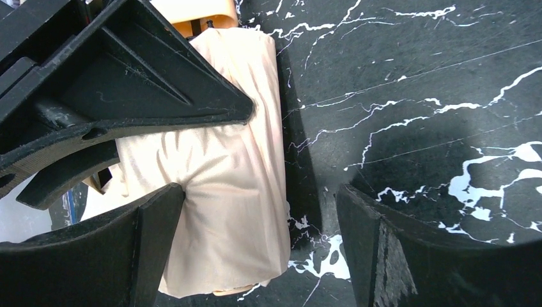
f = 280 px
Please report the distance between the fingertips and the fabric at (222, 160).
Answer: 24 millimetres.
